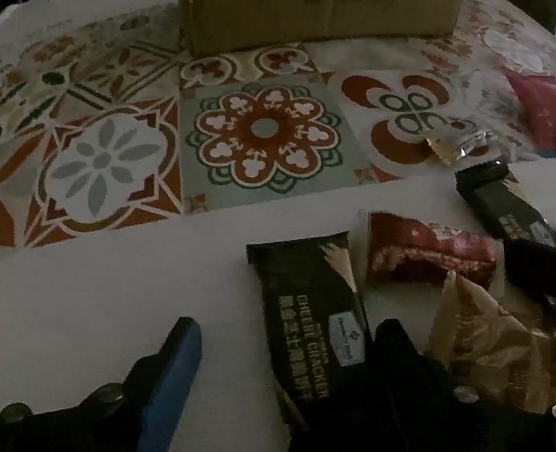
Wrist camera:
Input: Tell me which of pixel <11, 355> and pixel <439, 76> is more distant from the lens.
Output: pixel <439, 76>
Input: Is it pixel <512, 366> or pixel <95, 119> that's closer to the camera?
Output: pixel <512, 366>
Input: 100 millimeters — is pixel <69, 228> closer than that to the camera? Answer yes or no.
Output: no
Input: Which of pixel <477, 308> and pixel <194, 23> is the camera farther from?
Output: pixel <194, 23>
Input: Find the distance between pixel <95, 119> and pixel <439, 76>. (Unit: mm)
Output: 233
